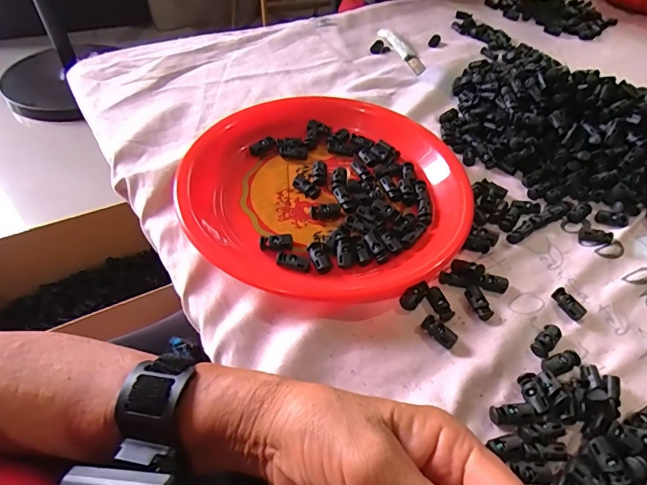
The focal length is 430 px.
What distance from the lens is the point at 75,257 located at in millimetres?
844

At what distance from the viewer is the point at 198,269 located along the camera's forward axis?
339 millimetres

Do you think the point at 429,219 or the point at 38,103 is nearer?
the point at 429,219

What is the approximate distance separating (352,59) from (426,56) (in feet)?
0.335

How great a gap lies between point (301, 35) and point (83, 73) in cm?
27.8

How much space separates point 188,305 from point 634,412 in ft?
1.065

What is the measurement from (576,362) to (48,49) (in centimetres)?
158.3

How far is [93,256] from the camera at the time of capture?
33.80 inches

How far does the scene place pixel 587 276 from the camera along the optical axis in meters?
0.356

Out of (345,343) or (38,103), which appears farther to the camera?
(38,103)

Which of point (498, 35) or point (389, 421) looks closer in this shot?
point (389, 421)

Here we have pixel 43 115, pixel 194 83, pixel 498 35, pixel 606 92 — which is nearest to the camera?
pixel 606 92

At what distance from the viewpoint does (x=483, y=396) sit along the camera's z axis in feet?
0.950

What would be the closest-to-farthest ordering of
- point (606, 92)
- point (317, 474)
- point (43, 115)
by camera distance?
point (317, 474) → point (606, 92) → point (43, 115)

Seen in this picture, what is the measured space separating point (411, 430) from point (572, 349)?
0.188 meters

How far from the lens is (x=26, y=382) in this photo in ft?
0.807

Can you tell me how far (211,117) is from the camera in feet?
1.596

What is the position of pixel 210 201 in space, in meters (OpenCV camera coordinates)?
(-0.099, -0.037, 0.387)

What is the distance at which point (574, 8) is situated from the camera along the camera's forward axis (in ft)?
2.254

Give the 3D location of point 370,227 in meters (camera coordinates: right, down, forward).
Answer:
(0.041, -0.013, 0.370)

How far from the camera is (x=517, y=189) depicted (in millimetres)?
423

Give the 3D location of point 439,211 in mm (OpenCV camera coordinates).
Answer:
(108, -28, 394)

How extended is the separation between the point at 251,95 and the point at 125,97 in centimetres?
13.5
